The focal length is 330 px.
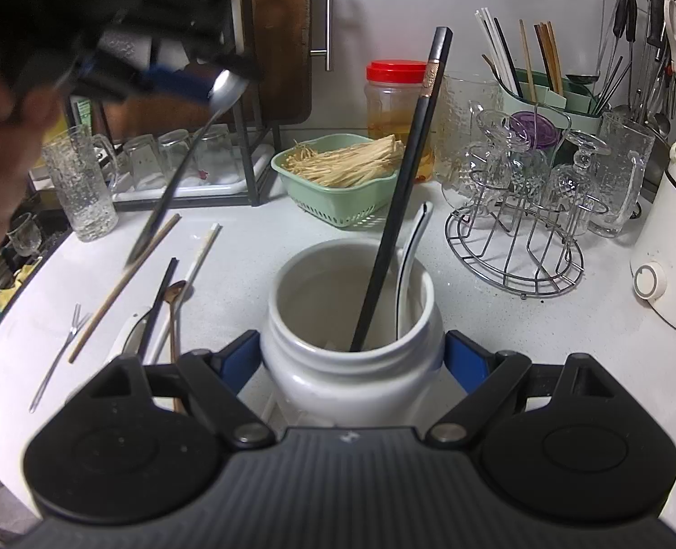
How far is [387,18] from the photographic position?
0.373 meters

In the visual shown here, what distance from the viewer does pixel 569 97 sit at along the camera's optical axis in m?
0.346

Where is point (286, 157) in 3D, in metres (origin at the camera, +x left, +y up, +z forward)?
(0.064, 0.145, 0.393)

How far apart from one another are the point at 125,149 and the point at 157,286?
0.275 m

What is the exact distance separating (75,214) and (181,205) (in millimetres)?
167

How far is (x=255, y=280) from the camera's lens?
0.322 m

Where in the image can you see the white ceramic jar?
(351, 338)

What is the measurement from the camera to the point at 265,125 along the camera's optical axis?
429mm

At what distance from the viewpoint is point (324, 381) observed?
10.2cm

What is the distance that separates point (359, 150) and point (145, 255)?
0.930 feet

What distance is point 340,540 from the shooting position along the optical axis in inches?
1.37

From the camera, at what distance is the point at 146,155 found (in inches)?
17.61

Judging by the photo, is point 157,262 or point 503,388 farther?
point 157,262

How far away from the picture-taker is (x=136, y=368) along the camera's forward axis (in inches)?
2.86

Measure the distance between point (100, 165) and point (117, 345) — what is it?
305mm

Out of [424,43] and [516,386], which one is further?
[424,43]

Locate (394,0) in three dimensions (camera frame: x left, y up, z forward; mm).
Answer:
(-77, 387, 351)

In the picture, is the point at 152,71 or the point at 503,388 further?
the point at 152,71
